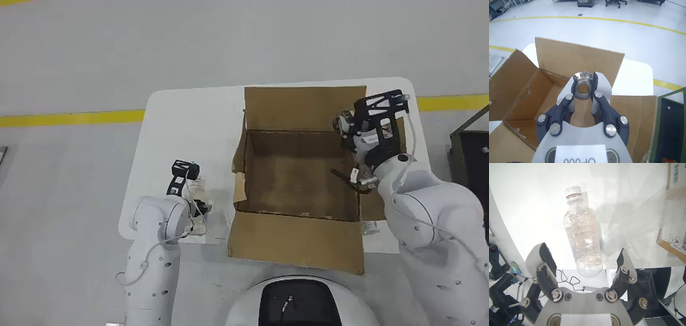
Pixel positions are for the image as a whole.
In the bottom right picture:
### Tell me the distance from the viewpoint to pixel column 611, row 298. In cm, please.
Around 6.1 cm

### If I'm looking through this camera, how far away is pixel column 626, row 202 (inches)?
Around 5.8 in

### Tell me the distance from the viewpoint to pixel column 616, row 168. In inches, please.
Around 5.0 in

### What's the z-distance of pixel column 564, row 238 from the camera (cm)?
Around 21.0 cm

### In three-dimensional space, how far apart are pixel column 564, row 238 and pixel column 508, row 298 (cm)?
Around 158.4 cm

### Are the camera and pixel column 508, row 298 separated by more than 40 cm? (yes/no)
Yes

